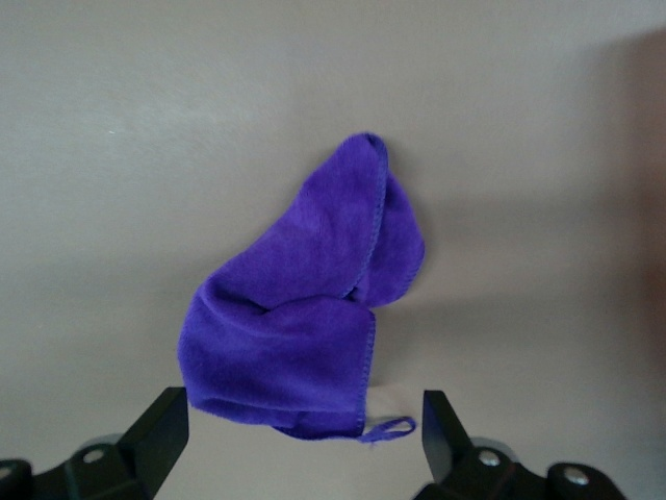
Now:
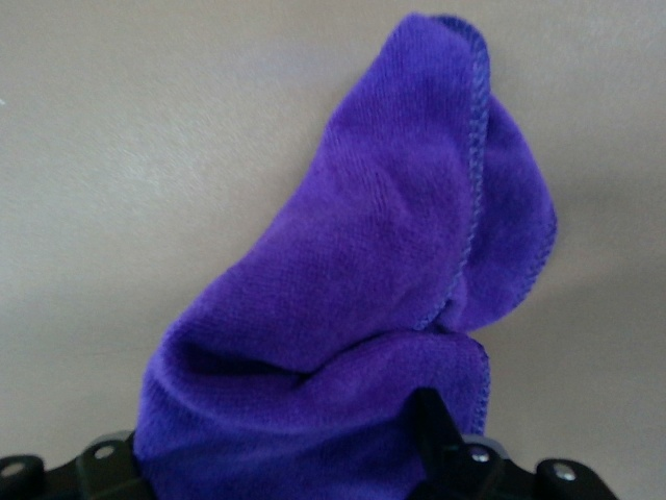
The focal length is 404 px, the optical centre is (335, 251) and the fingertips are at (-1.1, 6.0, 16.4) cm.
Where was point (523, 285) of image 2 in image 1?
[403, 286]
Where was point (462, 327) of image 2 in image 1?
[366, 304]
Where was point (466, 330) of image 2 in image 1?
[368, 306]
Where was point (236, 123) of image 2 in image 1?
[252, 171]
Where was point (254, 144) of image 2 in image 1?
[261, 184]
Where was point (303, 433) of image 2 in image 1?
[261, 336]
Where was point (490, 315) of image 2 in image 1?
[383, 300]
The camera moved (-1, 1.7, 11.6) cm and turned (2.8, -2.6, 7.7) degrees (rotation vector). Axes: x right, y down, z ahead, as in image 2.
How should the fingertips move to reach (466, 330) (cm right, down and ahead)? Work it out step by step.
Same point in image 1: (368, 306)
Lens distortion: small
With the camera's turn undone = (368, 306) rotated by (-2.8, 2.6, -7.7) degrees = (395, 320)
Parallax in x = 395 - 466 = -71 px
Pixels from centre = 395 - 335 = 60 px
Depth = (focal length * move right - pixels from centre * move ahead) / parallax = (404 * (-1) - 60 * 11.6) / (-71) = (-404 - 696) / (-71) = -1100 / (-71) = 15.5 cm
Right of the camera = (x - centre x) * depth / focal length = (466 - 335) * 15.5 / 404 = 5.0 cm
Down from the camera = (y - centre y) * depth / focal length = (330 - 251) * 15.5 / 404 = 3.0 cm
From the fingertips = (right, down, depth) - fingertips = (5.0, 3.0, 15.5) - (-1.1, 6.0, 16.4) = (6.1, -3.0, -0.9) cm
Between the fingers? no
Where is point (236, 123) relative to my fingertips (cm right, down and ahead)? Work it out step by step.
Same point in image 1: (252, 171)
Lens distortion: small
With the camera's turn undone = (252, 171) rotated by (-2.8, 2.6, -7.7) degrees = (263, 202)
Parallax in y = 202 - 123 = 79 px
Pixels from centre = 202 - 251 = -49 px
Depth = (focal length * move down - pixels from centre * move ahead) / parallax = (404 * 1.7 - (-49) * 11.6) / 79 = (686.8 - (-568.4)) / 79 = 1255.2 / 79 = 15.9 cm
Right of the camera = (x - centre x) * depth / focal length = (236 - 335) * 15.9 / 404 = -3.9 cm
Down from the camera = (y - centre y) * depth / focal length = (123 - 251) * 15.9 / 404 = -5.0 cm
From the fingertips = (right, down, depth) - fingertips = (-3.9, -5.0, 15.9) - (-1.1, 6.0, 16.4) = (-2.8, -11.0, -0.5) cm
Between the fingers? no
